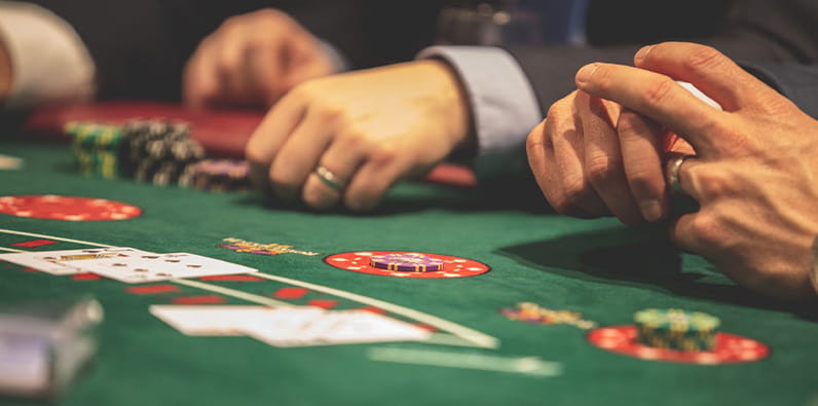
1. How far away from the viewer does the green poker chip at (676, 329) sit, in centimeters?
66.1
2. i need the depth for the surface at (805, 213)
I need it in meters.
0.773
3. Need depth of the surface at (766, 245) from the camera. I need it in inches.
30.6
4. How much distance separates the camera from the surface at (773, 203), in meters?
0.775
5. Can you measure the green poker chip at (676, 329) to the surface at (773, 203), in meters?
0.150
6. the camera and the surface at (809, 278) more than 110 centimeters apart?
No.
